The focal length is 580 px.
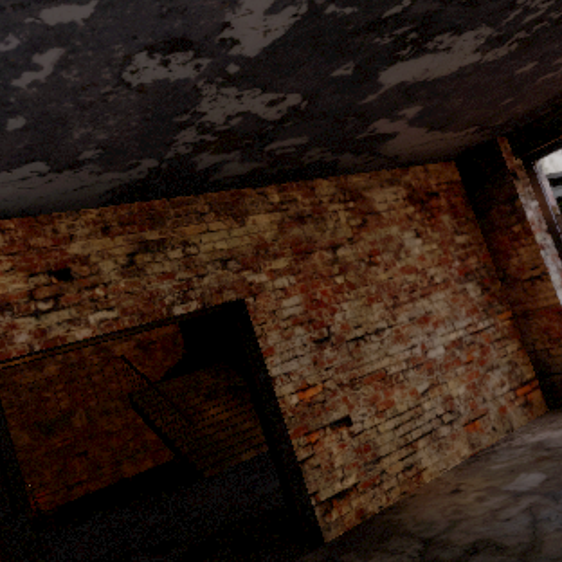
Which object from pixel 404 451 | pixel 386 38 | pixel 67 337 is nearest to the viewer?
pixel 386 38

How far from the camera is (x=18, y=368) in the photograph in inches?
477

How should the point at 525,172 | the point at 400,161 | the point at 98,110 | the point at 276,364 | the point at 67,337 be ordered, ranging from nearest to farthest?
1. the point at 98,110
2. the point at 67,337
3. the point at 276,364
4. the point at 400,161
5. the point at 525,172

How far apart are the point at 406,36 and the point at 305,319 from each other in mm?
2617

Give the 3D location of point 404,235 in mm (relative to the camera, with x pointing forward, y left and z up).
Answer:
(6487, -1327, 491)

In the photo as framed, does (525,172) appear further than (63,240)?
Yes

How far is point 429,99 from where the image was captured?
15.9 feet

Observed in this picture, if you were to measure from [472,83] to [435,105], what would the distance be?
0.33 meters

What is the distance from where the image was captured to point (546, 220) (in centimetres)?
698

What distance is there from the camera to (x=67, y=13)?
7.51 feet

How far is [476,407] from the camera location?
635 centimetres

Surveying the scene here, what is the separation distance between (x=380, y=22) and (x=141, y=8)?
1456 millimetres

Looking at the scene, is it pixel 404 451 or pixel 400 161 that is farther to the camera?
pixel 400 161

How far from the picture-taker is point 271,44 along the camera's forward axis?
3093mm

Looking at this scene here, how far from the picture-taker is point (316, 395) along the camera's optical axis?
205 inches

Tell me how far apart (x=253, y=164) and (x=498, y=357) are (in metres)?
3.80

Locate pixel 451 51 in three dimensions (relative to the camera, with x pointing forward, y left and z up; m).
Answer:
(4.04, -1.12, 1.53)

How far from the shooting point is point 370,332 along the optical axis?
5.80 metres

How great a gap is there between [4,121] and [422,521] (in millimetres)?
4165

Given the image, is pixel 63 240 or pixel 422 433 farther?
pixel 422 433

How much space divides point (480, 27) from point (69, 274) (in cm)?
328

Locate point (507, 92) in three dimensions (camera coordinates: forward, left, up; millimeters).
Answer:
(5396, -1991, 1668)

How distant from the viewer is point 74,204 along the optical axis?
4304 millimetres
